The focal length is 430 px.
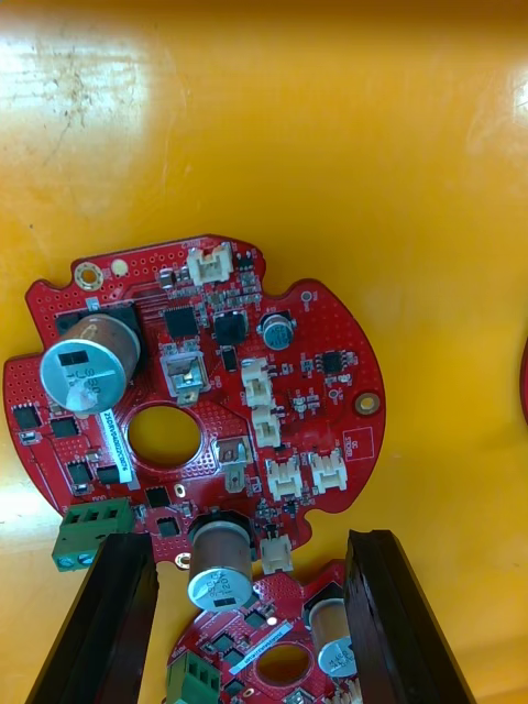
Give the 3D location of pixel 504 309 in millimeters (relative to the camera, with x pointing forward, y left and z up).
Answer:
(120, -70, 9)

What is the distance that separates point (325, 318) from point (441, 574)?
12.3 centimetres

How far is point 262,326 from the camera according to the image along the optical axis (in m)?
0.095

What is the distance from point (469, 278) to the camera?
0.114m

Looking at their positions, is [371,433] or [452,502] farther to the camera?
[452,502]

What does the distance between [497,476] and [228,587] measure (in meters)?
0.098

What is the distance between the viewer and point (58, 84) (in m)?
0.082

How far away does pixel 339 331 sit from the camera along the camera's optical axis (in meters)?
0.097

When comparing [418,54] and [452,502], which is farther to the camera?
[452,502]

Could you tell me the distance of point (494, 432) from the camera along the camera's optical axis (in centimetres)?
13.6

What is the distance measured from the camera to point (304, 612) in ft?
0.463

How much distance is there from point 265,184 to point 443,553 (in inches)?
5.58

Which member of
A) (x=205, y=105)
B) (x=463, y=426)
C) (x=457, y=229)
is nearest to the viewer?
(x=205, y=105)

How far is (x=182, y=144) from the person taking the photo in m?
0.090

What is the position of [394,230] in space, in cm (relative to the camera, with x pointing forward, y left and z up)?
(10.5, -3.4, 2.7)

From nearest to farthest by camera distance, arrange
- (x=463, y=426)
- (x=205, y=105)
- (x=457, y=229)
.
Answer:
(x=205, y=105) < (x=457, y=229) < (x=463, y=426)

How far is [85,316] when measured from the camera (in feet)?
0.306

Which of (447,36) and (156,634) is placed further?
(156,634)

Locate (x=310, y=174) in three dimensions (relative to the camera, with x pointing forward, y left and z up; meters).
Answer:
(0.097, -0.013, 0.038)

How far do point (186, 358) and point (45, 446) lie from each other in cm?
4.3

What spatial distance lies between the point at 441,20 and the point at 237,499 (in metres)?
0.121

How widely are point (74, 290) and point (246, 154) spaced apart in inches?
1.85

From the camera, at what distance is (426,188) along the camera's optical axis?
10.3 cm
